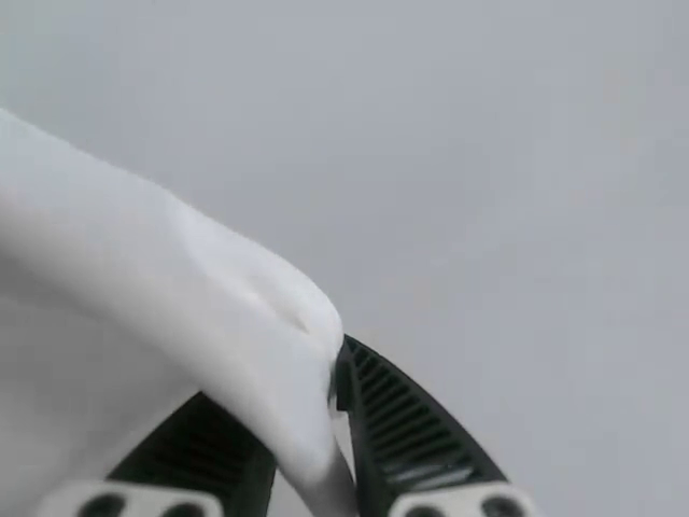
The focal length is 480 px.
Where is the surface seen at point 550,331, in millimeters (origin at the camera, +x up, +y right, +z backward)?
(-44, 119, -295)

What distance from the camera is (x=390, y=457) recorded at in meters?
0.087

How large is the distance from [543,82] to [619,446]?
23.5 centimetres

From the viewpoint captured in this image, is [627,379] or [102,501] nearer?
[102,501]

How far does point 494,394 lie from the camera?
29.2 cm

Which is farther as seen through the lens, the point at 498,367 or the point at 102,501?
the point at 498,367

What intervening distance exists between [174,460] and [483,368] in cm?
23.2

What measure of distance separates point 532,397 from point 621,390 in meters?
0.063

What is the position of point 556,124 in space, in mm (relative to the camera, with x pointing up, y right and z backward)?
(79, 118, -285)

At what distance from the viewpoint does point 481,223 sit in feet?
0.905

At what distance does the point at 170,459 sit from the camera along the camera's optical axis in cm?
8.4

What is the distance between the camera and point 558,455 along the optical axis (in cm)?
30.8

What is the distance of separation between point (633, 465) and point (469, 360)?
0.145 metres

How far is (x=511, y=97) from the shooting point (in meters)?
0.274

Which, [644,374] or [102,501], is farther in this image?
[644,374]

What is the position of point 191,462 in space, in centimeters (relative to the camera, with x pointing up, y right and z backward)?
(-3.5, -2.8, -8.4)

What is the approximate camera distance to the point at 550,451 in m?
0.306

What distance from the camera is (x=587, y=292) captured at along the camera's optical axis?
0.299 m

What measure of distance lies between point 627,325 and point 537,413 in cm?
8.0

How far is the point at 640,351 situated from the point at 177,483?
31.5cm

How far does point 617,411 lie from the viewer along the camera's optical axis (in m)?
0.312
